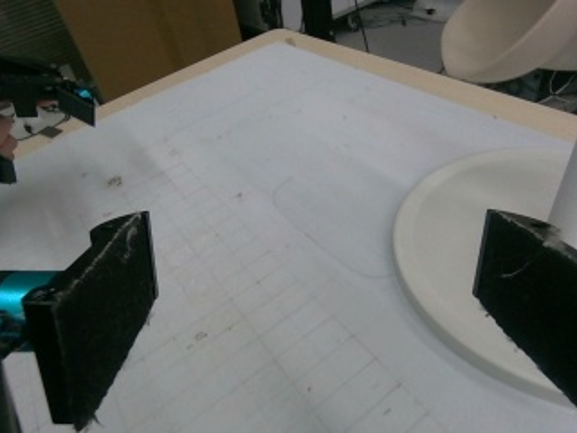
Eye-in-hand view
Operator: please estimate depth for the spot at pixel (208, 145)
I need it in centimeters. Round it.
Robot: 44 centimeters from the camera.
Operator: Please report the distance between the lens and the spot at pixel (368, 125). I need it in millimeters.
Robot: It's about 414 millimeters away.
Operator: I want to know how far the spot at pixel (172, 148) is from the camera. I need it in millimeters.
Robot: About 453 millimeters from the camera.
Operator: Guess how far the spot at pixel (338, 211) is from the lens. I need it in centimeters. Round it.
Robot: The spot at pixel (338, 211) sits about 33 centimeters away.
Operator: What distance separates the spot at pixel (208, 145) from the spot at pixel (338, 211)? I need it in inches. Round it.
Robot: Approximately 8 inches.
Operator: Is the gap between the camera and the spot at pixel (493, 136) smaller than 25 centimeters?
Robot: No.
